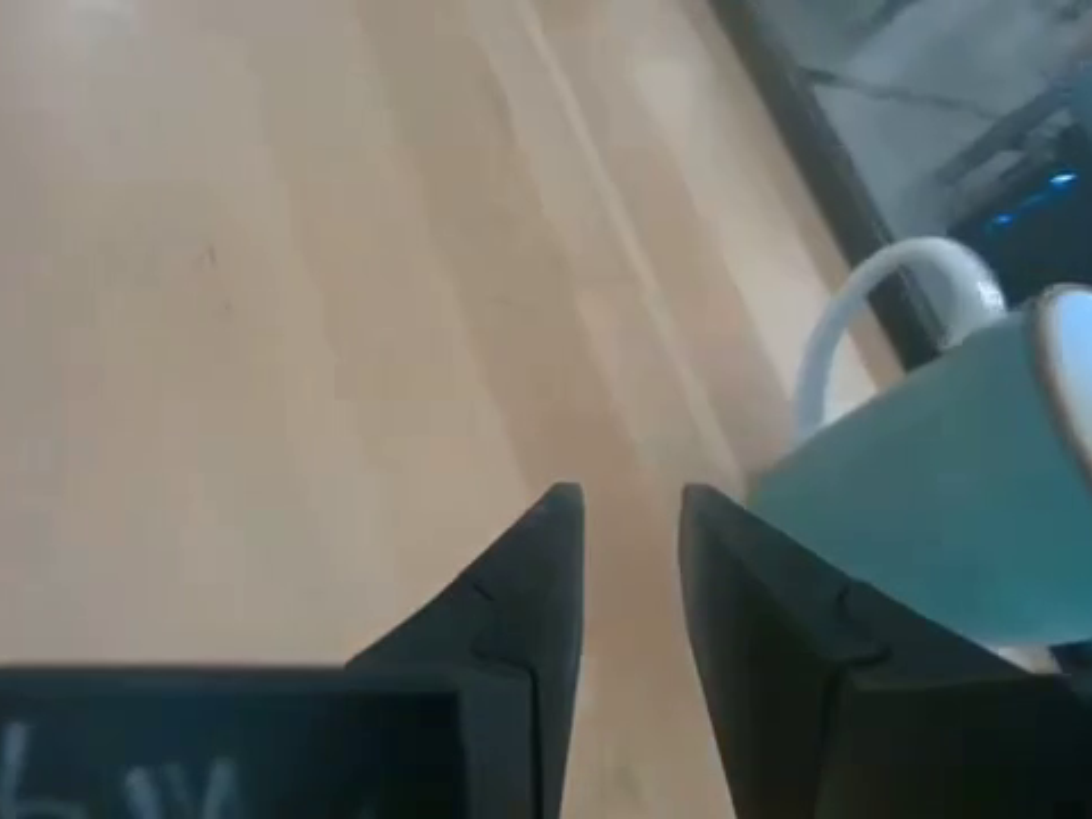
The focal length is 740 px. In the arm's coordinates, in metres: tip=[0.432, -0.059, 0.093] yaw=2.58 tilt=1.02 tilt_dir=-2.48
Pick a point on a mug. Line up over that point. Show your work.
Mug: pixel (1024, 492)
Going straight down, the gripper lands at: (397, 674)
Gap right in the picture ≈ 0.123 m
Gap up in the picture ≈ 0.039 m
Picture right, in the arm's axes = (cos(yaw), sin(yaw)) = (cos(2.58), sin(2.58)) = (-0.846, 0.533)
Picture up, in the arm's axes = (-sin(yaw), cos(yaw)) = (-0.533, -0.846)
Move = gap right × picture right + gap up × picture up = 0.123 × (-0.846, 0.533) + 0.039 × (-0.533, -0.846) = (-0.125, 0.033) m
New position = tip + move = (0.432, -0.059) + (-0.125, 0.033) = (0.307, -0.026) m
Length of the move = √((-0.125)² + 0.033²) = 0.129 m
Lined up before the move (within 0.02 m)? 0.129 ≥ 0.02, so no
